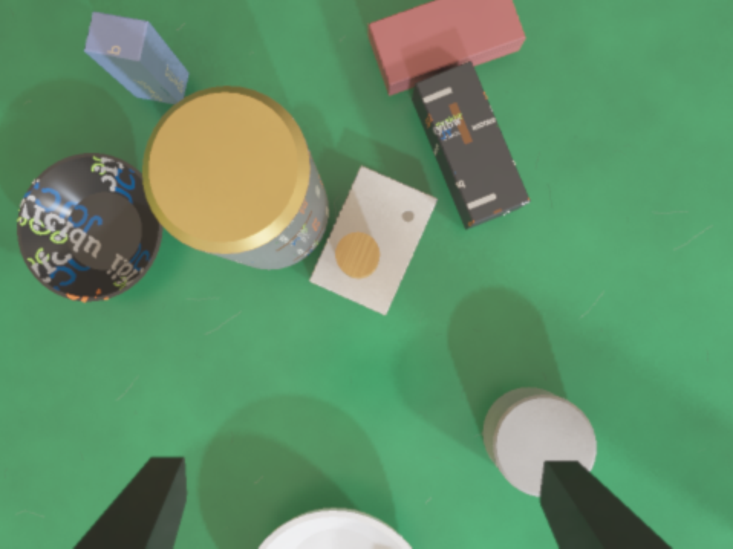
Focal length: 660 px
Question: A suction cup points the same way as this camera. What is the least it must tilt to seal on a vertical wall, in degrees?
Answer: 87

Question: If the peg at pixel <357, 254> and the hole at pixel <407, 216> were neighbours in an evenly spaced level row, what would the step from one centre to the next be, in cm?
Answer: 3.5

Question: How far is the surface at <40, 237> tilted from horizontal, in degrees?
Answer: 50

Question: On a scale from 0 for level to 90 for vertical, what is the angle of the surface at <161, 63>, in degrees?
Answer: 90

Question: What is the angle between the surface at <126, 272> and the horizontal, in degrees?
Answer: 49

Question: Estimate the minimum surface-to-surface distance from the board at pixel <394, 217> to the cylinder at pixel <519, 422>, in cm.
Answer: 7.6

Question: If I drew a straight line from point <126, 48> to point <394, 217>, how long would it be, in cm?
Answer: 15.8

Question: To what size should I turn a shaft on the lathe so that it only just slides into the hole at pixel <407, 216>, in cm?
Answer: 0.7

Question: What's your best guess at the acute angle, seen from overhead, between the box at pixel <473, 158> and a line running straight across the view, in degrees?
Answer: 68

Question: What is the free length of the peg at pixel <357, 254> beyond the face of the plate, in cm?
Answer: 2.7

